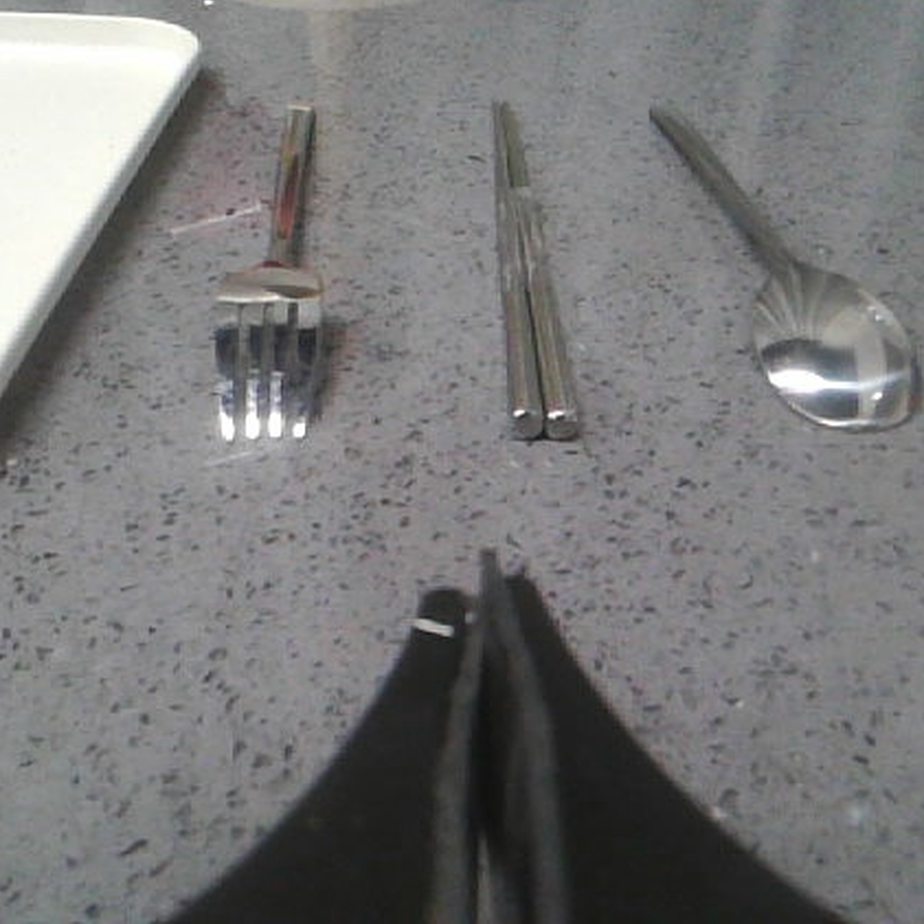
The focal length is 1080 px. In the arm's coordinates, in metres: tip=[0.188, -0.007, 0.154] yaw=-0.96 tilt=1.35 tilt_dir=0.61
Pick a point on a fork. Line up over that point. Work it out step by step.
Fork: pixel (268, 343)
Where the gripper would land: (500, 919)
Error right in the picture ≈ -0.047 m
Error up in the picture ≈ 0.116 m
Picture right, in the arm's axes = (cos(yaw), sin(yaw)) = (cos(-0.96), sin(-0.96)) = (0.574, -0.819)
Picture up, in the arm's axes = (-sin(yaw), cos(yaw)) = (0.819, 0.574)
Move = error right * picture right + error up * picture up = -0.047 * (0.574, -0.819) + 0.116 * (0.819, 0.574) = (0.068, 0.105) m
Goal = tip + move = (0.188, -0.007) + (0.068, 0.105) = (0.256, 0.098) m
Length of the move = sqrt(0.068^2 + 0.105^2) = 0.125 m
Lined up before the move (within 0.02 m)? 0.125 >= 0.02, so no
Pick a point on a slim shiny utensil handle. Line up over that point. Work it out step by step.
Slim shiny utensil handle: pixel (683, 134)
Where the gripper would land: (500, 919)
Error right in the picture ≈ 0.067 m
Error up in the picture ≈ 0.262 m
Picture right, in the arm's axes = (cos(yaw), sin(yaw)) = (cos(-0.96), sin(-0.96)) = (0.574, -0.819)
Picture up, in the arm's axes = (-sin(yaw), cos(yaw)) = (0.819, 0.574)
Move = error right * picture right + error up * picture up = 0.067 * (0.574, -0.819) + 0.262 * (0.819, 0.574) = (0.253, 0.096) m
Goal = tip + move = (0.188, -0.007) + (0.253, 0.096) = (0.441, 0.089) m
Length of the move = sqrt(0.253^2 + 0.096^2) = 0.271 m
Lined up before the move (within 0.02 m)? 0.271 >= 0.02, so no
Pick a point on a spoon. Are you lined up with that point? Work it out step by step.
Spoon: pixel (835, 352)
Where the gripper would land: (500, 919)
Error right in the picture ≈ 0.082 m
Error up in the picture ≈ 0.136 m
Picture right, in the arm's axes = (cos(yaw), sin(yaw)) = (cos(-0.96), sin(-0.96)) = (0.574, -0.819)
Picture up, in the arm's axes = (-sin(yaw), cos(yaw)) = (0.819, 0.574)
Move = error right * picture right + error up * picture up = 0.082 * (0.574, -0.819) + 0.136 * (0.819, 0.574) = (0.158, 0.011) m
Goal = tip + move = (0.188, -0.007) + (0.158, 0.011) = (0.346, 0.004) m
Length of the move = sqrt(0.158^2 + 0.011^2) = 0.158 m
Lined up (within 0.02 m)? 0.158 >= 0.02, so no
